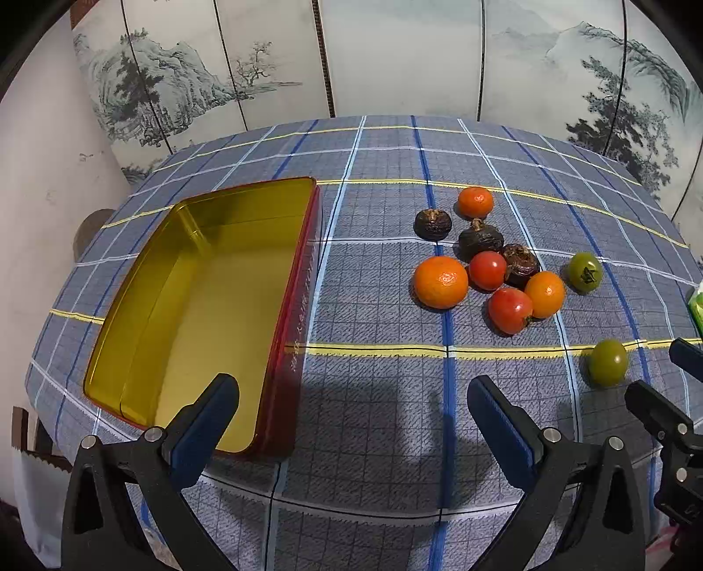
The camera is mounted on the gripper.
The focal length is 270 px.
range to point 391,365: 17 centimeters.
farthest of the counter at 378,308 and the tin at 290,352: The counter.
depth to the small orange at 476,202: 23 centimeters.
lens-to-point 533,405 distance: 14 centimeters.
point 508,259-to-point 329,244 depth gap: 5 centimeters.
farther target (point 405,522, point 403,128): Point 403,128.
line length the tin at 290,352 to the counter at 378,308: 8 centimeters.
